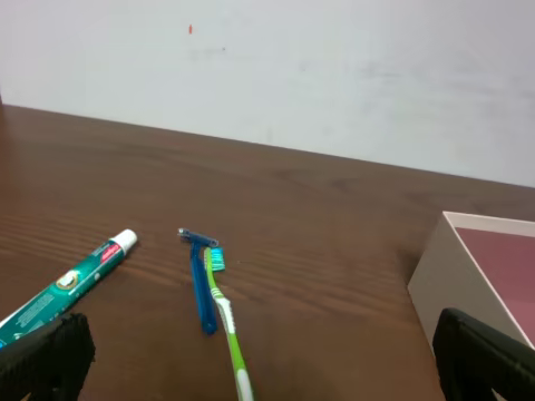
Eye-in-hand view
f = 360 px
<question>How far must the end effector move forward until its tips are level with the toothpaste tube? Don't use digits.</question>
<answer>fifteen centimetres</answer>
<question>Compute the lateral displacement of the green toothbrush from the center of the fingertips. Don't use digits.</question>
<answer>left four centimetres</answer>
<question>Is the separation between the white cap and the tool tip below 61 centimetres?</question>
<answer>yes</answer>
